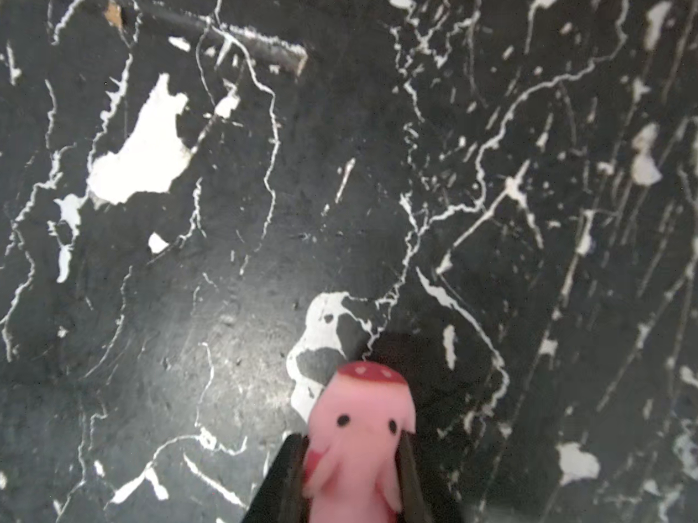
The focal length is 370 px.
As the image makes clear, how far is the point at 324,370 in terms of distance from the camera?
0.360 feet

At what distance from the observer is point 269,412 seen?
4.46 inches

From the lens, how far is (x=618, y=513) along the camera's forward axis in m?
0.102

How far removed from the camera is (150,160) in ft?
0.366

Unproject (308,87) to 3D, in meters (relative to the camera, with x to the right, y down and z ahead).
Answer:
(-0.012, -0.046, 0.103)

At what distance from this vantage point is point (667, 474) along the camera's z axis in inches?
3.93

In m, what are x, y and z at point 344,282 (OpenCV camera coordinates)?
(-0.001, 0.005, 0.107)

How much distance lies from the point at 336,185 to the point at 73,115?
8.5cm

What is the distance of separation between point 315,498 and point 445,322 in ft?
0.170

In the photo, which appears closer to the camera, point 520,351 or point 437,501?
point 437,501

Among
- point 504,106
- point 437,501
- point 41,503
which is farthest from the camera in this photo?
point 41,503

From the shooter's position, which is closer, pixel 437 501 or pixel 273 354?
pixel 437 501

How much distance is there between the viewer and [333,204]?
0.105 metres

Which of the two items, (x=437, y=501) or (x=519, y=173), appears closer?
(x=437, y=501)

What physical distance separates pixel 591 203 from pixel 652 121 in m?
0.024

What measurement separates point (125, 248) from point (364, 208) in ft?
0.244

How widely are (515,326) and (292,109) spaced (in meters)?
0.084

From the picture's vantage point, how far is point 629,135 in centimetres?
9.4

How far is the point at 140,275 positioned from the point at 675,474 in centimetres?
15.9

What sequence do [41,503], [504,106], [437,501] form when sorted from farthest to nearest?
[41,503] → [504,106] → [437,501]

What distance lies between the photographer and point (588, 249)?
0.098 metres

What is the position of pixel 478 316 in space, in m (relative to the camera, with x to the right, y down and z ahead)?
(0.036, 0.014, 0.103)

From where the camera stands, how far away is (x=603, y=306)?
0.098 metres
